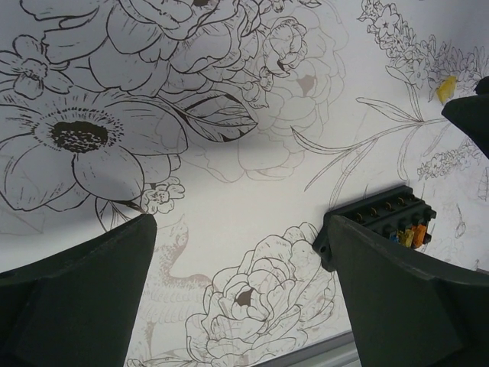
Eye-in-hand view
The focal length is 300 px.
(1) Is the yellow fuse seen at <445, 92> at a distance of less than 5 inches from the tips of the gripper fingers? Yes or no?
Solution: No.
